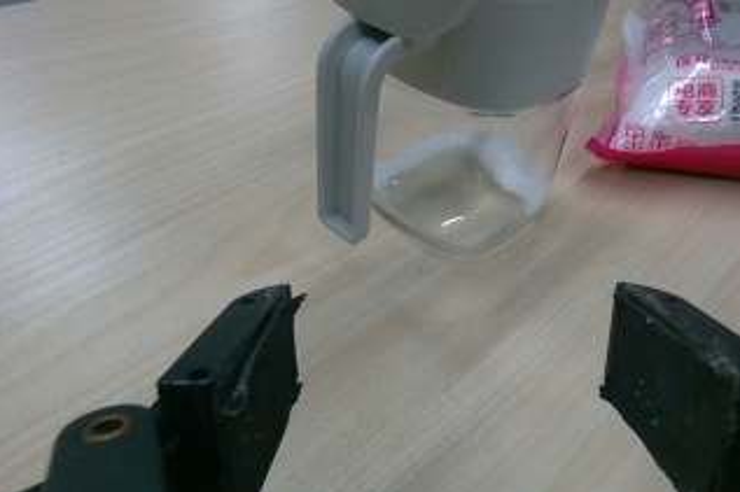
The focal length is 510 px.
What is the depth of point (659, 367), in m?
0.081
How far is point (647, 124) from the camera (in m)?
0.252
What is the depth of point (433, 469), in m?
0.154
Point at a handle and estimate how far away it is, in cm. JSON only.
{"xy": [360, 52], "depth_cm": 14.8}
